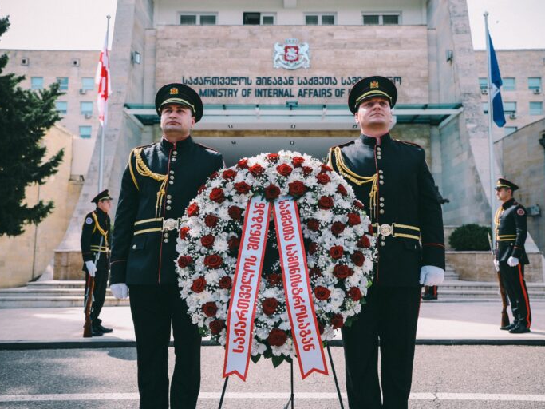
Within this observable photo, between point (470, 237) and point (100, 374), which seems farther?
point (470, 237)

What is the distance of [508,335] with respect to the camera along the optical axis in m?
6.71

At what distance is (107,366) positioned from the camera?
5376mm

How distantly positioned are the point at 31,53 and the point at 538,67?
149 feet

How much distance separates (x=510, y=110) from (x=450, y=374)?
40663 mm

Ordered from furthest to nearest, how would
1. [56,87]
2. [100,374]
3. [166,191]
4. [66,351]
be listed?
[56,87] > [66,351] > [100,374] > [166,191]

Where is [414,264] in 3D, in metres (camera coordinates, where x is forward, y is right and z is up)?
(3.00, 0.95, -0.40)

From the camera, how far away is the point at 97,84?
1560cm

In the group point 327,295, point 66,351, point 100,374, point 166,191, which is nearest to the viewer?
point 327,295

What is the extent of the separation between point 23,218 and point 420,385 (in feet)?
50.2

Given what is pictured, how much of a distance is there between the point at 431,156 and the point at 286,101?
7.15m

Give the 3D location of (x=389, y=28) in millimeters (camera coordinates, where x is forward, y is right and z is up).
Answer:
(21420, 5557, 8391)

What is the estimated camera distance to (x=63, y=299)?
1191cm

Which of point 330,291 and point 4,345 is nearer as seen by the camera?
point 330,291

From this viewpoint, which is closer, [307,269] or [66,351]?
[307,269]

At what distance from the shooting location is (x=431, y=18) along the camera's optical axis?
22534mm

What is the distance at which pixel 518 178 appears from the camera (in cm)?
2118

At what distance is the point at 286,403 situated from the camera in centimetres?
392

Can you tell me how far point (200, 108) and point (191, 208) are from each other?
1071mm

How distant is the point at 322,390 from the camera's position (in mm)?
4330

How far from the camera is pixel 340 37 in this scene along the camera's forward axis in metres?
21.3

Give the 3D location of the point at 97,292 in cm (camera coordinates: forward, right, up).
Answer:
(757, -290, -146)

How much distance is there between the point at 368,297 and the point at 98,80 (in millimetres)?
14954
